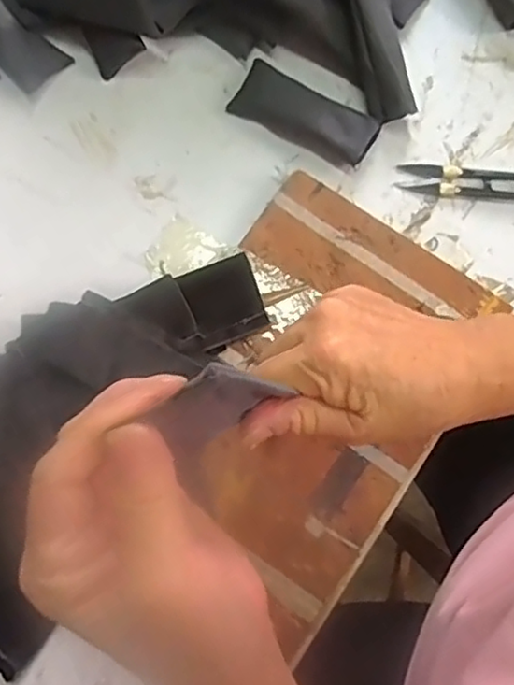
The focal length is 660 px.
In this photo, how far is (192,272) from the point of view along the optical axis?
0.442m

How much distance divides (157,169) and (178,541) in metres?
0.327

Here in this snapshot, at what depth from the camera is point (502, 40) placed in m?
0.477

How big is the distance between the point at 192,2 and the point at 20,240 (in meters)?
0.207

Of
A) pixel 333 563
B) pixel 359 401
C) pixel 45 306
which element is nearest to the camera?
pixel 359 401

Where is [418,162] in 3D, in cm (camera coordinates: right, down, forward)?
(11.6, -12.9, 46.5)

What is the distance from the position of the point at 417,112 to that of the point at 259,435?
0.299 meters

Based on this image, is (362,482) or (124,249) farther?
(124,249)

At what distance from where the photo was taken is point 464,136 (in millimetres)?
466

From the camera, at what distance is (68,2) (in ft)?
1.500

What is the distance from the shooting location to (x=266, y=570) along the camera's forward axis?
1.338 ft

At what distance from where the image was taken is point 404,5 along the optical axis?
0.470 m

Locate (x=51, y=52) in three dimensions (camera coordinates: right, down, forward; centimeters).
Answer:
(-14.9, -21.3, 49.3)

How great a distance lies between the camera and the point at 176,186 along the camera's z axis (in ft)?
1.551

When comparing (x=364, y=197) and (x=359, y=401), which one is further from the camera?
(x=364, y=197)

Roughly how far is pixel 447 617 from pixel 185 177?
0.341 m

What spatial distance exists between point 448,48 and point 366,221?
0.504 ft

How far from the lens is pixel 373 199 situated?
1.522 ft

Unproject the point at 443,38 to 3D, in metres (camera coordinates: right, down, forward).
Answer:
(0.139, -0.225, 0.480)

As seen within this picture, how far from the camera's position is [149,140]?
18.94 inches

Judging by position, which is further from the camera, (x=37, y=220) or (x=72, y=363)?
(x=37, y=220)

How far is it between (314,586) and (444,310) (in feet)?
0.645

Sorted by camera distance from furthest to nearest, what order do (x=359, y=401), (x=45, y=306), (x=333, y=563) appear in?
1. (x=45, y=306)
2. (x=333, y=563)
3. (x=359, y=401)
